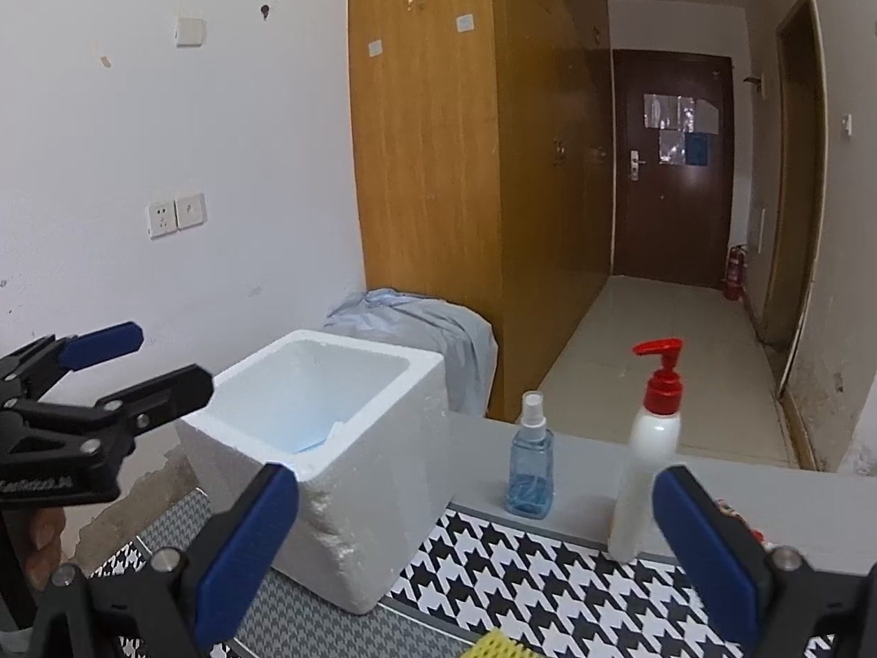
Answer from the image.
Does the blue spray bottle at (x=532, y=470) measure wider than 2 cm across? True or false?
True.

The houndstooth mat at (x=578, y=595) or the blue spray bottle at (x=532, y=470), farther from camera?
The blue spray bottle.

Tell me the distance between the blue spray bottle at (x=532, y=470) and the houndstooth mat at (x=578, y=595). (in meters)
Approx. 0.120 m.

